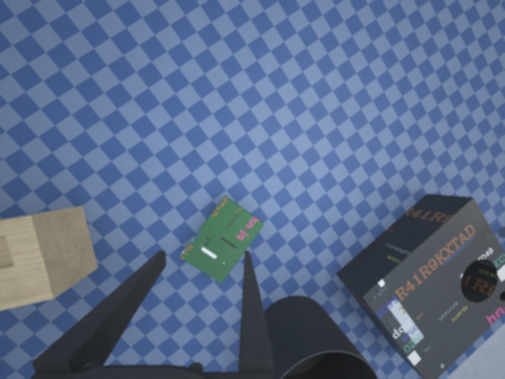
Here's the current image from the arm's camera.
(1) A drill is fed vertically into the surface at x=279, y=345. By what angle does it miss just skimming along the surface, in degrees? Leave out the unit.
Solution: 3
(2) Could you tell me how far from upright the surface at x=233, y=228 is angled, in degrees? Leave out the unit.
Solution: 90
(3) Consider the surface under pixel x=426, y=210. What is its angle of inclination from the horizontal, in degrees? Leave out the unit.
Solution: 90
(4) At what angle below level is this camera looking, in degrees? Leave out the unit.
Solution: 81
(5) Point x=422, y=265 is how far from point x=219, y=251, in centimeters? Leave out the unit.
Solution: 22.1
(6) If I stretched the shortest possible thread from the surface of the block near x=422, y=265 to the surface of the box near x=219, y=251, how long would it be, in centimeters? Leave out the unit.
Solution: 12.1
